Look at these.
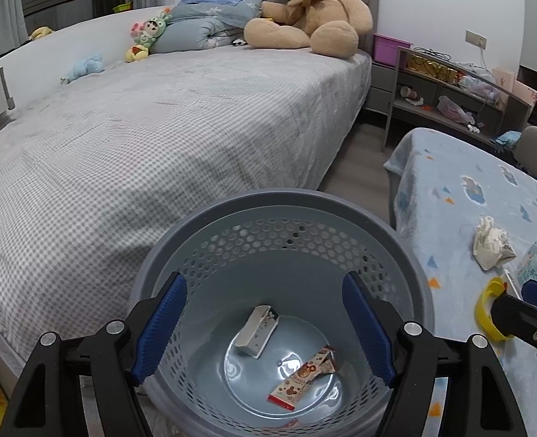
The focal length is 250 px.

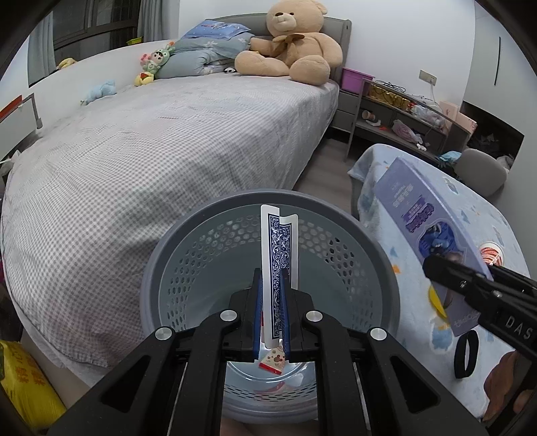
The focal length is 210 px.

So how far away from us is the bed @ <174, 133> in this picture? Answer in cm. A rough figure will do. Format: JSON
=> {"answer_cm": 29}
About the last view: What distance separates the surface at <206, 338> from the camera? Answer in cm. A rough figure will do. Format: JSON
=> {"answer_cm": 6}
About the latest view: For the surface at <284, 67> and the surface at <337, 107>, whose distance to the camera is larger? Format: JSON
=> {"answer": "surface at <337, 107>"}
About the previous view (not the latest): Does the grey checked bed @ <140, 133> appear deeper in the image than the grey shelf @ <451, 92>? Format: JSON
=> {"answer": false}
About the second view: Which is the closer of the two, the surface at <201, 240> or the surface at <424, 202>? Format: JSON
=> {"answer": "surface at <424, 202>"}
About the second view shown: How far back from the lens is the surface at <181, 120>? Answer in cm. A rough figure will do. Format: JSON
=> {"answer_cm": 34}
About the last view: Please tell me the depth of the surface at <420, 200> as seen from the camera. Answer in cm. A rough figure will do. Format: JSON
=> {"answer_cm": 13}
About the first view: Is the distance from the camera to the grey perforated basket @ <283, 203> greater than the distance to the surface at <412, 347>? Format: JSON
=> {"answer": true}
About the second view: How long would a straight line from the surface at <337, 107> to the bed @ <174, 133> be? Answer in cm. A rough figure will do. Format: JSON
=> {"answer_cm": 146}
